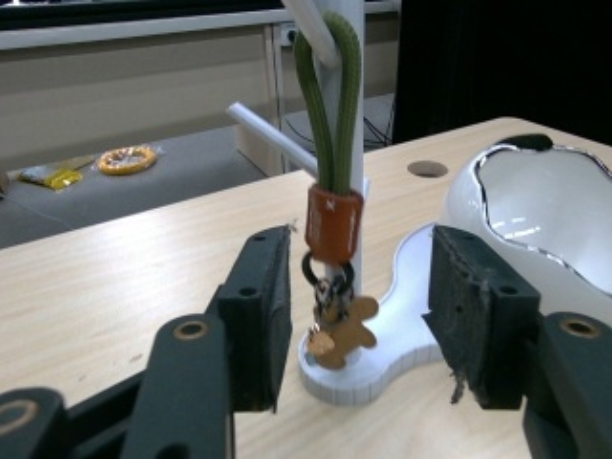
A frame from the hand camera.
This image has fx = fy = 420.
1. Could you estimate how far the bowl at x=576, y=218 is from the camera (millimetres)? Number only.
285
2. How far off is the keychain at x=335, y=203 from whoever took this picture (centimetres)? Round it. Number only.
16
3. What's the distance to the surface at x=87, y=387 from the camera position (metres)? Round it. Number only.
0.26
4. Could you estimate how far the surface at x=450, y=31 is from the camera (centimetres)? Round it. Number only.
129
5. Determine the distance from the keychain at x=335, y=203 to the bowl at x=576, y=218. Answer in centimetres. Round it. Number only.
22
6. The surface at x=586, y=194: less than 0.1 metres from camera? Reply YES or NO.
NO
